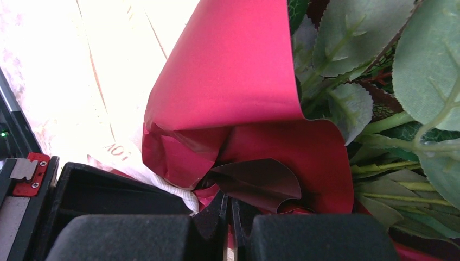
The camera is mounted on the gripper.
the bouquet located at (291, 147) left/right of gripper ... right
